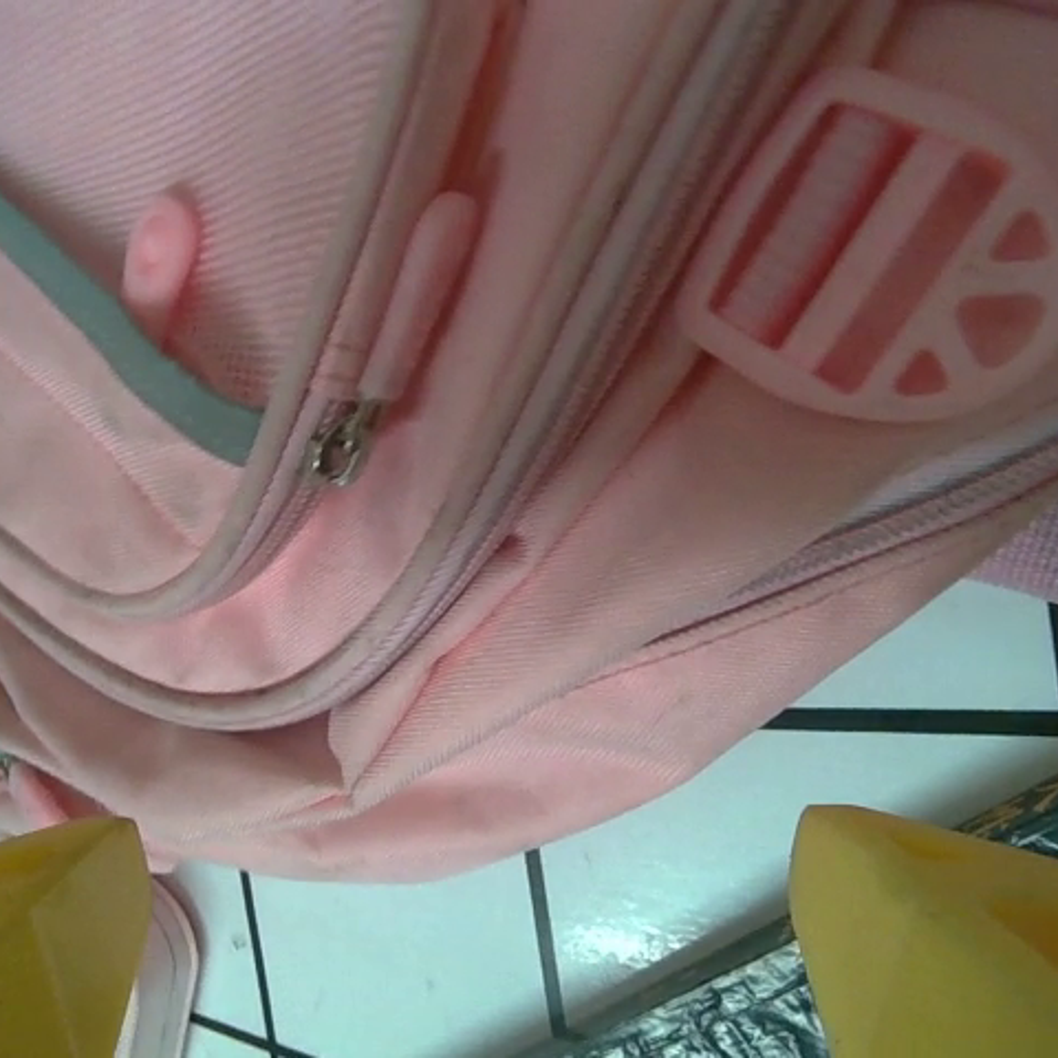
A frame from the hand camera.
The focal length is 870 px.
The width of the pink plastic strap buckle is 0.038 m.
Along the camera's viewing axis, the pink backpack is 0.127 m out.
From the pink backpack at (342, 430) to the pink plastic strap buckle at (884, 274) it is 0.072 m.
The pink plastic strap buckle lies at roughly 0.092 m from the camera.
